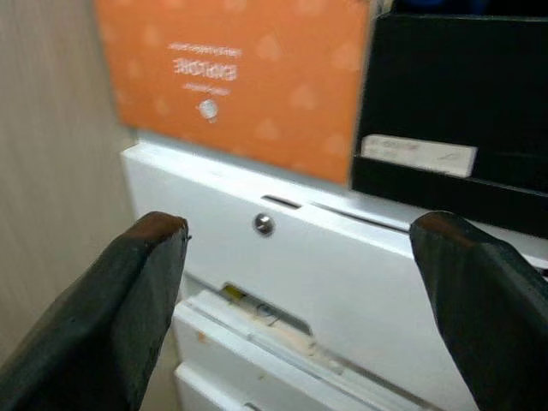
> How much farther from the camera is the point at column 196, row 192 than the point at column 520, row 263?
[A] 5.6 in
[B] 7.9 in
[C] 11.2 in
C
> Please determine how far apart the point at column 196, row 192 and the point at column 205, row 113 are.
[A] 3.2 in
[B] 0.7 in
[C] 1.4 in
A
> Quick one: depth of the point at column 215, row 40?
[A] 5.4 in
[B] 20.9 in
[C] 10.6 in
[D] 2.8 in
C
> So how far away from us is the point at column 205, row 113 in this picture?
[A] 12.3 in
[B] 7.1 in
[C] 37.0 in
[D] 21.3 in
A
> In this picture, how far from the camera is the point at column 368, row 266?
[A] 38.0 in
[B] 10.8 in
[C] 20.2 in
[D] 71.3 in
B
> The point at column 331, row 368 is it farther from camera than the point at column 377, row 225?
[A] No
[B] Yes
B
